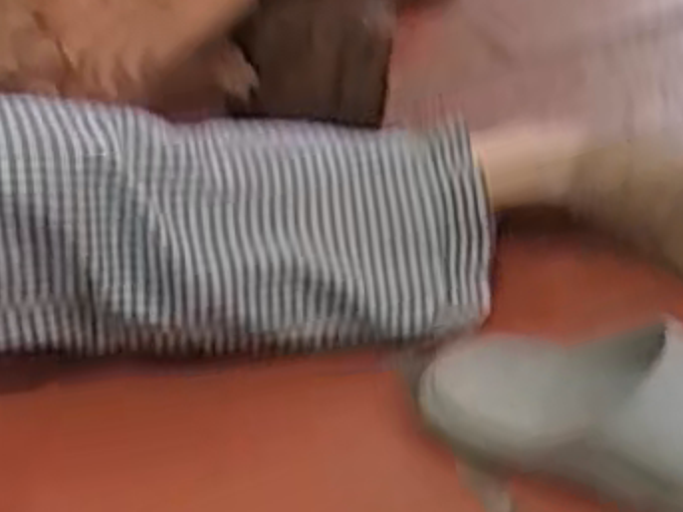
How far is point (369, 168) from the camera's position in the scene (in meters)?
0.827

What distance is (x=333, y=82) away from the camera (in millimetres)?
954

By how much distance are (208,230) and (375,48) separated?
0.249 metres

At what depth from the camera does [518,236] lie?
883 millimetres

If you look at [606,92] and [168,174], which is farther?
[606,92]

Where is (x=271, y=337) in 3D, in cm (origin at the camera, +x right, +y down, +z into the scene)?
(-4.6, 5.3, 81.1)

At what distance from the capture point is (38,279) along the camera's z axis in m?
0.750

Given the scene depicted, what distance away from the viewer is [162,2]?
0.877m

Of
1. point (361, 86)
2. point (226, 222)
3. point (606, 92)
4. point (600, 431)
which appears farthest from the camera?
point (606, 92)

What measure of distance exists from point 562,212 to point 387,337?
15.9cm

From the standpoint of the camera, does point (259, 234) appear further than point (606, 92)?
No

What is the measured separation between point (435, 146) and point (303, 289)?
0.139m

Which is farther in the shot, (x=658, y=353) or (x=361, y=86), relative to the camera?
(x=361, y=86)

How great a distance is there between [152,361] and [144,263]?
0.265 feet

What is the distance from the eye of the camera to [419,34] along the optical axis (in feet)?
3.997

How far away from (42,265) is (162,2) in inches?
9.24

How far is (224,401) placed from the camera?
80.8 centimetres

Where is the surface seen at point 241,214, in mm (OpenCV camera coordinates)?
(-63, -26, 773)

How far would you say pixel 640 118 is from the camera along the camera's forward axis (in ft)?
3.410

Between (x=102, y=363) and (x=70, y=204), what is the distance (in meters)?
0.122

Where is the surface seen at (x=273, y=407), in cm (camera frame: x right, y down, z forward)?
(-4.4, 9.8, 80.3)

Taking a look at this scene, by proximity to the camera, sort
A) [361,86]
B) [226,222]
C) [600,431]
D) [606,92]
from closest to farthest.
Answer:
[600,431] < [226,222] < [361,86] < [606,92]

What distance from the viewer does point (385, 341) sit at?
82.2cm
